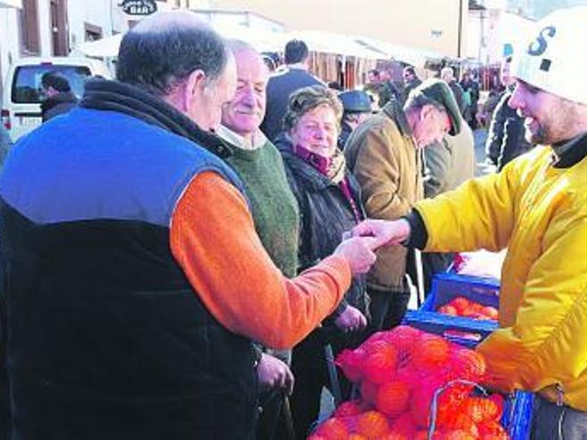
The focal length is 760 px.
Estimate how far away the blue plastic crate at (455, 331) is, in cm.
291.6
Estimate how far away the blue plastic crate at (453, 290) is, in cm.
363.9
